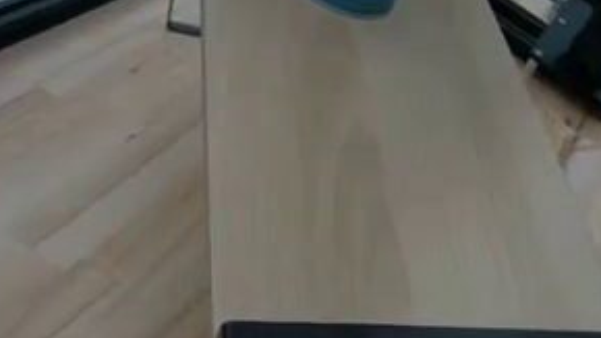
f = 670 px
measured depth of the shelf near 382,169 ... 0.324 m
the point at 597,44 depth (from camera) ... 0.689 m
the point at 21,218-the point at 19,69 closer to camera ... The point at 21,218
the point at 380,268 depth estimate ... 0.281 m
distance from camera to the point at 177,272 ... 0.429 m
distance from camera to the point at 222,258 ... 0.263 m
